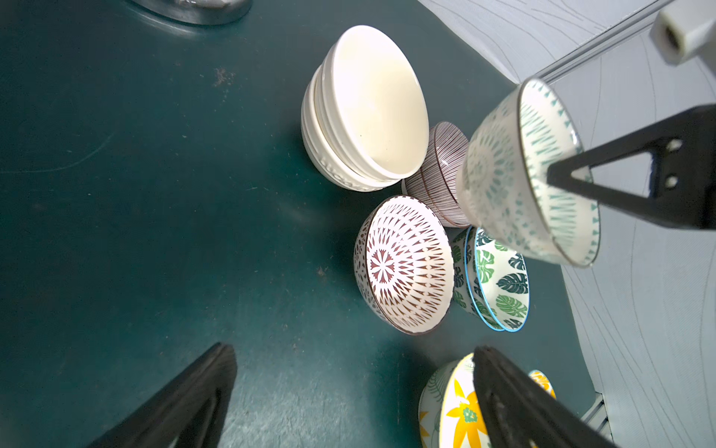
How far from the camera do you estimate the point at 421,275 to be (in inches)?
10.19

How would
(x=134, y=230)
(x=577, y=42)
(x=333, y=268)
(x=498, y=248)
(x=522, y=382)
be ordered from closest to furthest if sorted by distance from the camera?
(x=522, y=382) < (x=134, y=230) < (x=333, y=268) < (x=498, y=248) < (x=577, y=42)

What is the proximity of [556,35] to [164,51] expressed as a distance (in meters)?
0.767

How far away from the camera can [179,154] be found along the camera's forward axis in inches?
7.20

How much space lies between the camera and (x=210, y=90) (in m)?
0.205

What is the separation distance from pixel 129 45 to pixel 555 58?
84.6cm

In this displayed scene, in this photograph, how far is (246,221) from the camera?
7.86 inches

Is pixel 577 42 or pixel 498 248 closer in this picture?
pixel 498 248

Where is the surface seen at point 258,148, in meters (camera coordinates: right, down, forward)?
(-0.084, -0.056, 0.218)

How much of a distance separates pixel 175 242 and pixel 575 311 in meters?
0.781

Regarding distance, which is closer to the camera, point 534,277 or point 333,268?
point 333,268

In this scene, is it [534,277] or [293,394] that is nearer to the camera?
[293,394]

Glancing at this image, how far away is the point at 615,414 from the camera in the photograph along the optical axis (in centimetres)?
52.8

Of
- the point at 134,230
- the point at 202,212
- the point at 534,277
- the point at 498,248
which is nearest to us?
the point at 134,230

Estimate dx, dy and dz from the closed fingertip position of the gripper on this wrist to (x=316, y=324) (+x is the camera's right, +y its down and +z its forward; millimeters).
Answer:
(-33, 34, 119)

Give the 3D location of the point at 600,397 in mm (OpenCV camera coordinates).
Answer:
(521, 355, 530)

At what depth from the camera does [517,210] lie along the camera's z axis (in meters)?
0.136

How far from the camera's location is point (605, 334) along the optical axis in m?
0.540

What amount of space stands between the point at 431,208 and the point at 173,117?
0.764ft

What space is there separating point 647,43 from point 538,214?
754 millimetres

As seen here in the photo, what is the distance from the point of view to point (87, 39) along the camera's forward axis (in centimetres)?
16.7

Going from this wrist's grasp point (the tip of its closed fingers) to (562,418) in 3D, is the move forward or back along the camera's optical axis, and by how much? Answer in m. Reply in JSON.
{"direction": "back", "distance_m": 0.036}

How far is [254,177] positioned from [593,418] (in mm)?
742

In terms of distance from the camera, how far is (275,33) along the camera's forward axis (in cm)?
25.3

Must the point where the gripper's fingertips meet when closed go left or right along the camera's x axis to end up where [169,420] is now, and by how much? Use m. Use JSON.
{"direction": "left", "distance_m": 0.048}

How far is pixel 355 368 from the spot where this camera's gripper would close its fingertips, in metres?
0.151

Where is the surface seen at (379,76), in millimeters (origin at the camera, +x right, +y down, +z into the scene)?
(20, -109, 206)
